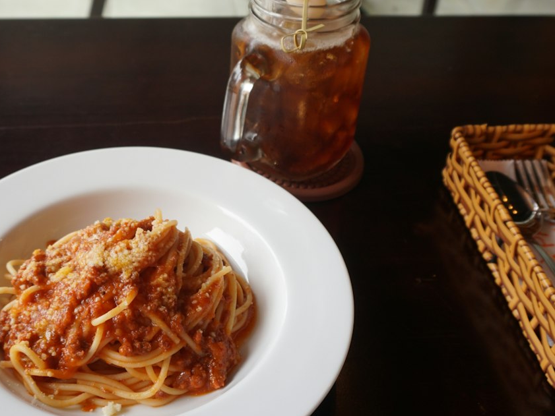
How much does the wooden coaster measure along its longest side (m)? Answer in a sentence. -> In the real world, the longest dimension of the wooden coaster is about 0.089 meters.
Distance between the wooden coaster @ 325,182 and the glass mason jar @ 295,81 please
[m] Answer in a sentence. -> The distance of the wooden coaster @ 325,182 from the glass mason jar @ 295,81 is about 0.084 meters.
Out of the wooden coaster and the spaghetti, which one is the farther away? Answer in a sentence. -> Between the wooden coaster and the spaghetti, the object deeper in the scene is the wooden coaster.
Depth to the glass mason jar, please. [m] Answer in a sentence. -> The glass mason jar lies at roughly 0.591 meters from the camera.
